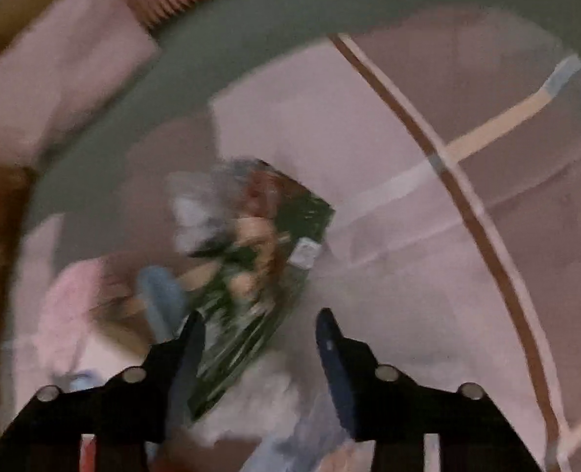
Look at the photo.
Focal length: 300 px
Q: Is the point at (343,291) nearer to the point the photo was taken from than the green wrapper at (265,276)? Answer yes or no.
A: No.
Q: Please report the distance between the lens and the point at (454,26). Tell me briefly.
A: I'd say 20.7cm.
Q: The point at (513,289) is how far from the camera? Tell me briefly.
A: It's roughly 13.5cm from the lens.
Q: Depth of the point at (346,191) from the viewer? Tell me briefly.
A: About 19.6cm from the camera.
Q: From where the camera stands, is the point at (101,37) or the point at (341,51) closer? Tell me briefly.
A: Going with the point at (341,51).
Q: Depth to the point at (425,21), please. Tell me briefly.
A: Around 23.0cm.
